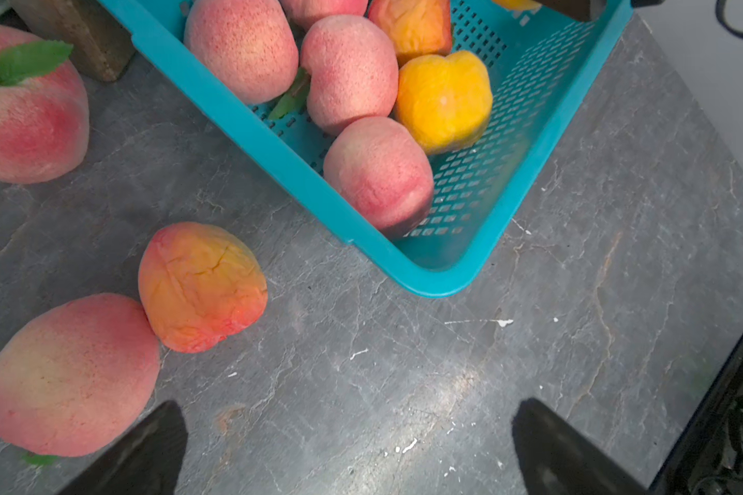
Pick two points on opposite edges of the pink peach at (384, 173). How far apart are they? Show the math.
Actual size: about 7.5 cm
Endpoints: (342, 132), (426, 214)
Size in pixels = sqrt((426 - 342)^2 + (214 - 132)^2) = 117 px
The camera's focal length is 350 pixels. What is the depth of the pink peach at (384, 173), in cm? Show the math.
Distance = focal length * actual size / size in pixels = 350 * 7.5 / 117 = 22.4 cm
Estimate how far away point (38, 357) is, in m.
0.160
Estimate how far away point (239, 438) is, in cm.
23.2
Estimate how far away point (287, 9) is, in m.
0.275
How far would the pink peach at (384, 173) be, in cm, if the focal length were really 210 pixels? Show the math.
Distance = focal length * actual size / size in pixels = 210 * 7.5 / 117 = 13.5 cm
